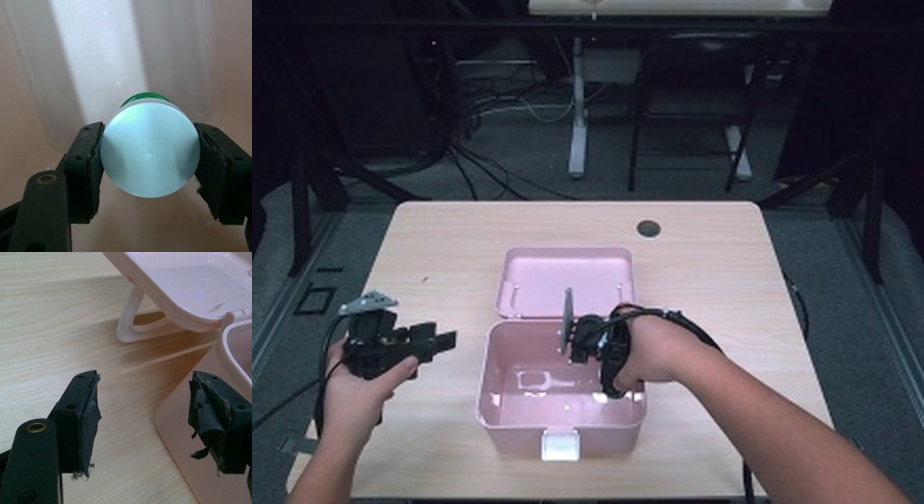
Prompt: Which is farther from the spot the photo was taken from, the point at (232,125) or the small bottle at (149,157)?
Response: The point at (232,125).

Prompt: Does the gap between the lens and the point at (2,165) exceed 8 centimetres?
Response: Yep.

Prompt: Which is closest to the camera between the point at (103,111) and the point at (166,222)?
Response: The point at (103,111).

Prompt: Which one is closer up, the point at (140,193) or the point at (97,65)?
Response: The point at (140,193).

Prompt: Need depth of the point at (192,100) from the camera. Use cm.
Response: 19 centimetres.

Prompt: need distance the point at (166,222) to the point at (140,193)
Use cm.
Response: 15 centimetres.

